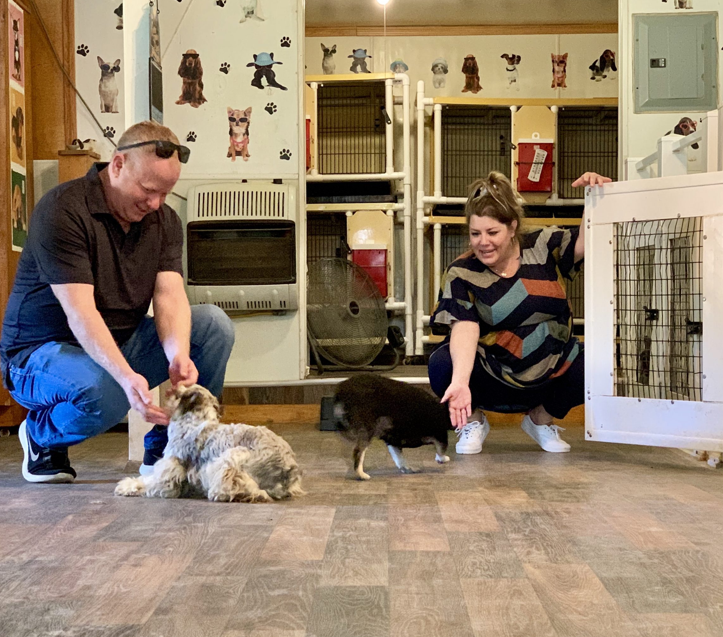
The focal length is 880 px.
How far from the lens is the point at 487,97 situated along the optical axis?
6.56 meters

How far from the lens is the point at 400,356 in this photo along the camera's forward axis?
231 inches

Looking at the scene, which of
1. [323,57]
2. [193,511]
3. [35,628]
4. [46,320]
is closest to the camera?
[35,628]

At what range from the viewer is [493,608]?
140cm

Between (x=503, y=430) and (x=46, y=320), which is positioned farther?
(x=503, y=430)

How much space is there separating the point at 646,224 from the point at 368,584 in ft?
6.99

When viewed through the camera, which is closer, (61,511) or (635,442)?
(61,511)

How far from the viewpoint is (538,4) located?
6377mm

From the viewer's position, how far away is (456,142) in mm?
5853

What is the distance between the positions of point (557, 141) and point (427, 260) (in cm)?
140

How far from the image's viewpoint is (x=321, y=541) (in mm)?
1856

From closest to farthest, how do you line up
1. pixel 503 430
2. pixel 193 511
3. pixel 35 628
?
pixel 35 628
pixel 193 511
pixel 503 430

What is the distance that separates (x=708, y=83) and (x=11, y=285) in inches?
135

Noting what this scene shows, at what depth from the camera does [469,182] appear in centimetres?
579

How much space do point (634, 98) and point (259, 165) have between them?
1877 millimetres

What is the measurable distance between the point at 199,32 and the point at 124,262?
2270mm

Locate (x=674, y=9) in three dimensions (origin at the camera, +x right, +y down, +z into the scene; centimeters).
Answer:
(153, -151, 431)

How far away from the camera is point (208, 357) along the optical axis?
9.05ft

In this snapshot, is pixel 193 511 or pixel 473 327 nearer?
pixel 193 511

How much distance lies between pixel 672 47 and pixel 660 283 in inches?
65.4

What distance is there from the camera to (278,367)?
4.44m

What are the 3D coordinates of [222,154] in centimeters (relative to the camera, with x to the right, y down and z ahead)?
(-70, -83, 443)

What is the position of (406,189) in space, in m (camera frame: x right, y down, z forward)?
(0.30, -0.86, 5.88)
